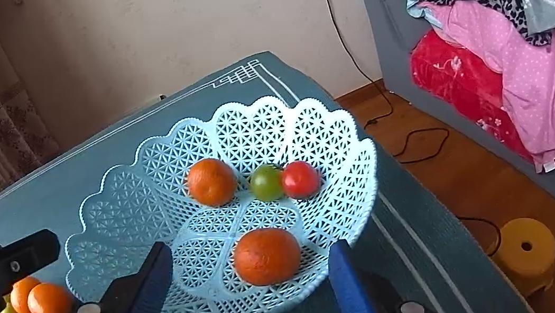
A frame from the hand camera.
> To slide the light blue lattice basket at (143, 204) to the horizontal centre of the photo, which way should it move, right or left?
right
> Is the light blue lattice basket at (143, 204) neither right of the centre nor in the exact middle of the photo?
yes
